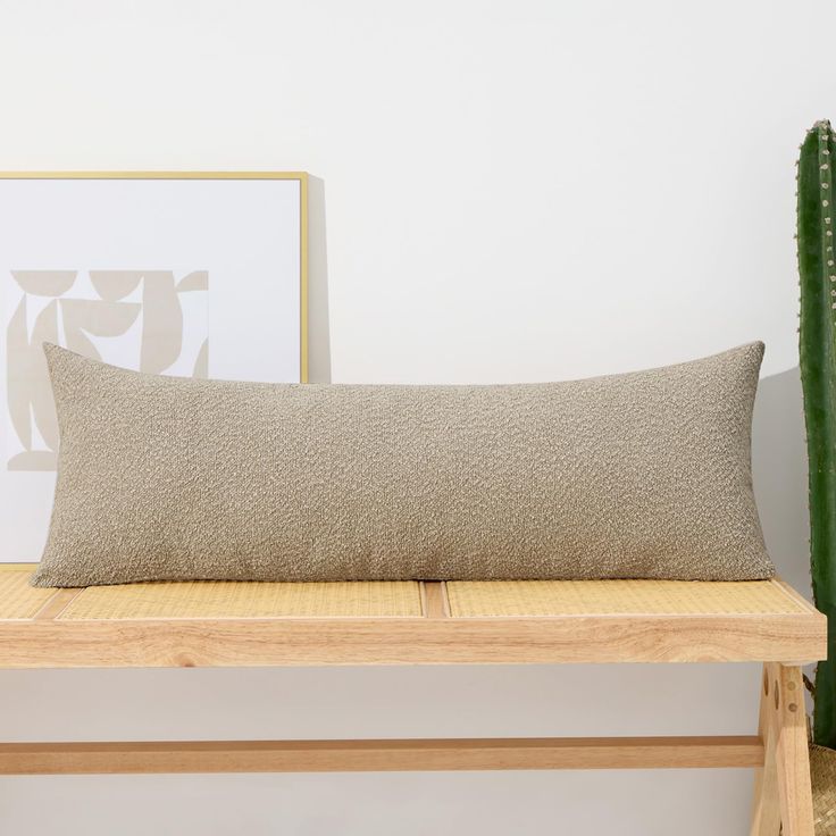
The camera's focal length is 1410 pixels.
the textured fabric pillow at pixel (403, 479) depth from viewpoint (cm) = 189
distance from the textured fabric pillow at pixel (403, 479) to the spot at pixel (183, 10) (cm) = 86
camera distance the spot at pixel (556, 705) minus the spot at pixel (368, 535) (cm) = 40
depth reading for the spot at pixel (183, 10) (cm) = 221
the spot at pixel (599, 319) distance from lens (cm) = 225
